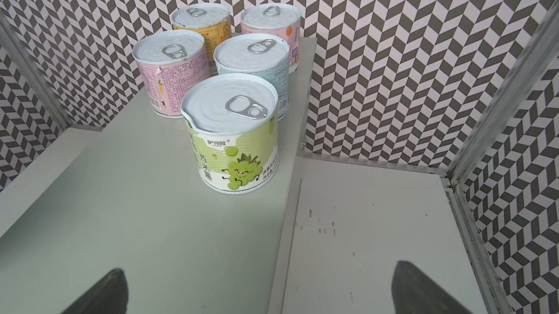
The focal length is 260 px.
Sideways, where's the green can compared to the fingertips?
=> 6 millimeters left
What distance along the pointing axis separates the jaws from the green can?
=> approximately 94 millimeters
